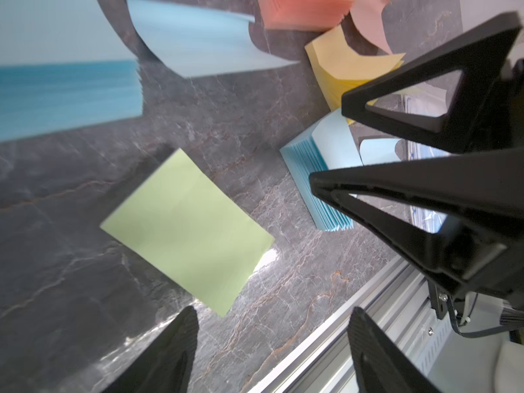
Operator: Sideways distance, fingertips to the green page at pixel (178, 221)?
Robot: Left by 0.051 meters
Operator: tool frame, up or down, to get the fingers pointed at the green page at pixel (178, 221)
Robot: Up
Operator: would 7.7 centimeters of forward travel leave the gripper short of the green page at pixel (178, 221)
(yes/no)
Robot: No
